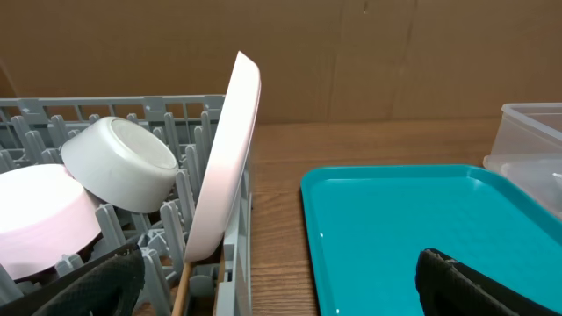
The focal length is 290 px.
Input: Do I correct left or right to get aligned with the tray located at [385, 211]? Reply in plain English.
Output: Aligning the TCP with the tray located at [385, 211] requires a shift to the right.
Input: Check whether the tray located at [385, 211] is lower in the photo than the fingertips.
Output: No.
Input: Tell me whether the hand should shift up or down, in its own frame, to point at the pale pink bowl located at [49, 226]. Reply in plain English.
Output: For pointing at the pale pink bowl located at [49, 226], the required vertical shift in the gripper's own frame is down.
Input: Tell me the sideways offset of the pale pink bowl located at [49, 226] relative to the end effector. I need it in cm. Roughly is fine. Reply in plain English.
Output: In the left-right direction, the pale pink bowl located at [49, 226] is displaced from the claw by 19 cm to the left.
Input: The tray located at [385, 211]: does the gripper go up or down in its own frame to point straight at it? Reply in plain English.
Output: In the tool frame, the vertical direction toward the tray located at [385, 211] is down.
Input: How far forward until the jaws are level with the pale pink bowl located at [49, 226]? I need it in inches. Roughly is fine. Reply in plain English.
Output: The axial distance from the jaws to the pale pink bowl located at [49, 226] is 4 in.
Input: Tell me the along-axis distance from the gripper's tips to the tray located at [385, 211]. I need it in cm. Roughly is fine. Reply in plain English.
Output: The fingertips would come level with the tray located at [385, 211] after a forward move of 23 cm.
